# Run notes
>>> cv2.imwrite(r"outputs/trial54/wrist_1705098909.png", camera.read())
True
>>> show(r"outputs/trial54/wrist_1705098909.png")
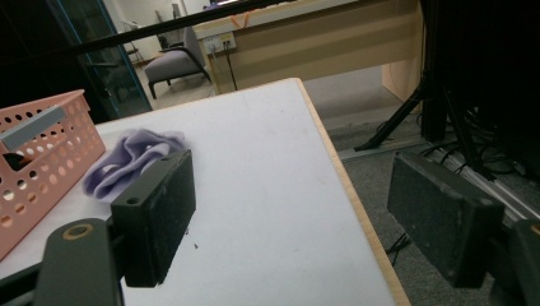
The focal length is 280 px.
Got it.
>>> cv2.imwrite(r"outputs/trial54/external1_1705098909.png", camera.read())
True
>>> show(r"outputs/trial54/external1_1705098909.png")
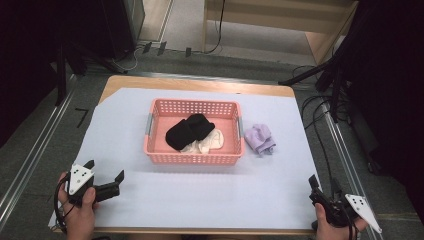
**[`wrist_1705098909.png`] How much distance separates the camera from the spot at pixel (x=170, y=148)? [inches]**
That's 10.6 inches.

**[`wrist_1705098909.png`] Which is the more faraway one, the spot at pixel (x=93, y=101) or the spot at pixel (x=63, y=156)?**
Looks like the spot at pixel (x=93, y=101).

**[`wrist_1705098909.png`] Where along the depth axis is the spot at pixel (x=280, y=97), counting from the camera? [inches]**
Looks like 15.5 inches.

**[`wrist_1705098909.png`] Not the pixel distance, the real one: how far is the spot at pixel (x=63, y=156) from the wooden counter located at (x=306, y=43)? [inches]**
~57.4 inches

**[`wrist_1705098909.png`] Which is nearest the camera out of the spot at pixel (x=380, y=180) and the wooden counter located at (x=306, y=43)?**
Pretty sure it's the spot at pixel (x=380, y=180).

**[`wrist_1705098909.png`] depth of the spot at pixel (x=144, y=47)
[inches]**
The depth is 172.1 inches.

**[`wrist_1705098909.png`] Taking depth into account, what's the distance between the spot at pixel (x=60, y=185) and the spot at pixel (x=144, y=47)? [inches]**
approx 187.5 inches

